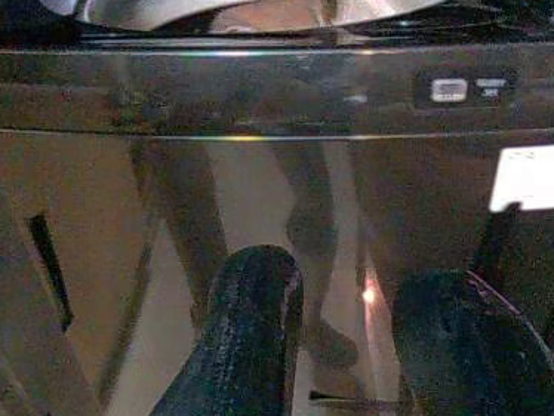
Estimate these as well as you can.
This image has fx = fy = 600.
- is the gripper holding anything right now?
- No, it's empty.
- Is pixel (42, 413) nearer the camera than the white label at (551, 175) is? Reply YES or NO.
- NO
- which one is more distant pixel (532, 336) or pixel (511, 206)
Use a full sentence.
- Of the pair pixel (532, 336) and pixel (511, 206), the one farther out is pixel (511, 206).
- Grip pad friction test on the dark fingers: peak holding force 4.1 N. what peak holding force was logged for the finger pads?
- 4.1 N
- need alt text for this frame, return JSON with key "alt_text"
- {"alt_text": "Two dark gripper fingers in front of a glossy brown panel with reflections, shiny round metal at the top edge"}
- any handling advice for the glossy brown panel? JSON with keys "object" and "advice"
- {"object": "glossy brown panel", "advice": "Avoid scraping it with the fingers, the shiny finish could scratch; don't mistake reflections for real objects."}
